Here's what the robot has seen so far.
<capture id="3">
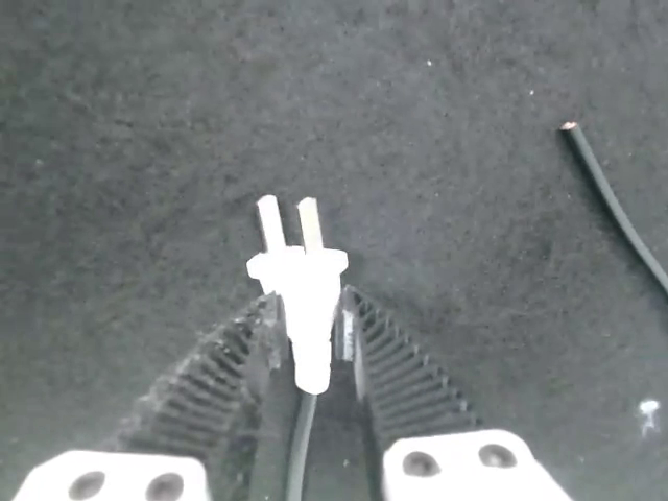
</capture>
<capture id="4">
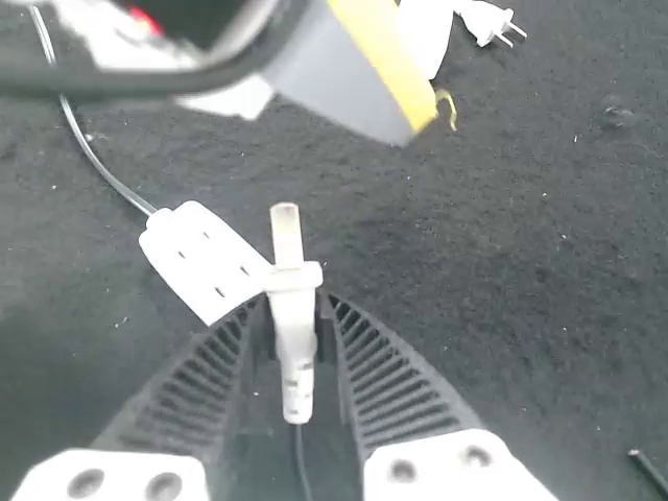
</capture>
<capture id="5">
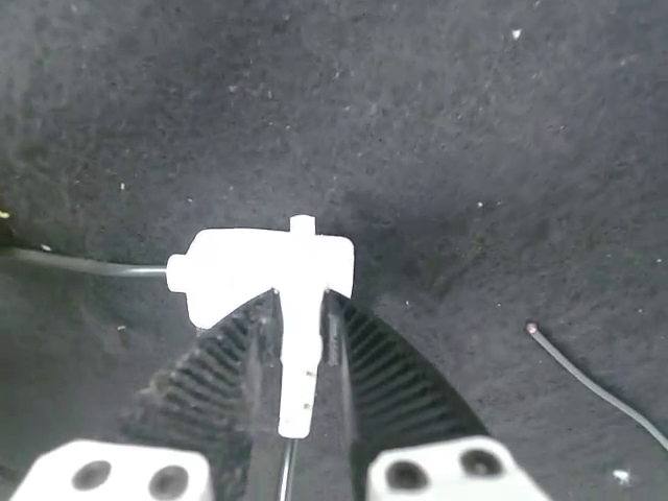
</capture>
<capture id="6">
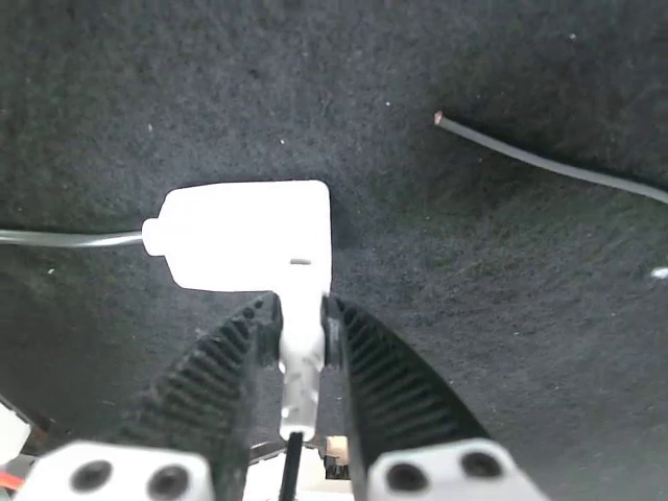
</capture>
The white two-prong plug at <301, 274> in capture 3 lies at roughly 12.0 centimeters from the camera.
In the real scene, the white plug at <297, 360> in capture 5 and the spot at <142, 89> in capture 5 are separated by 8.0 centimeters, point to point.
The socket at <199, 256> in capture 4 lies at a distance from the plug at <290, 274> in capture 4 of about 6.5 centimeters.
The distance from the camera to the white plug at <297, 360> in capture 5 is 12.4 centimeters.
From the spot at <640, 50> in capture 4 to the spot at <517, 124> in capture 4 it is 11.2 centimeters.
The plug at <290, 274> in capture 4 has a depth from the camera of 11.8 centimeters.
